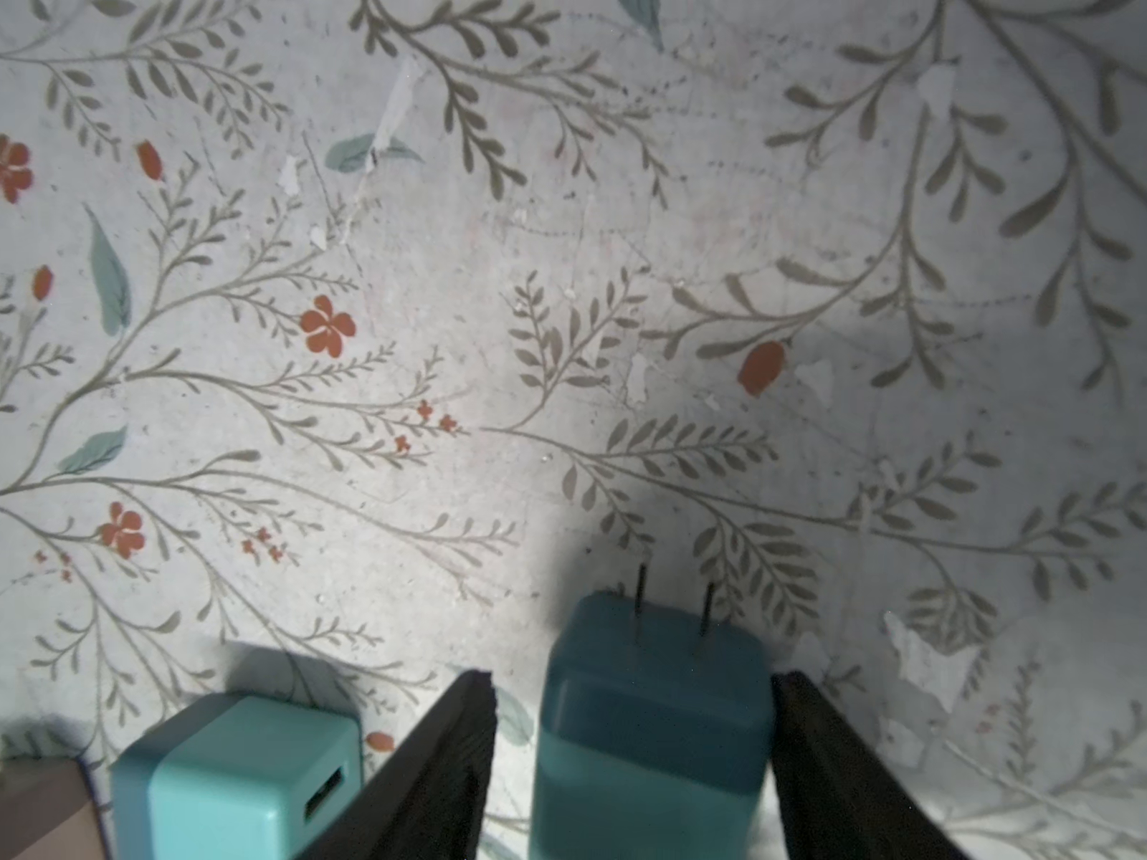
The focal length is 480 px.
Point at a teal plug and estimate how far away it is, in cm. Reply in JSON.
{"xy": [654, 739], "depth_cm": 8.4}
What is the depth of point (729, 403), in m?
0.100
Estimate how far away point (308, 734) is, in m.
0.118
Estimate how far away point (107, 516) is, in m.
0.136
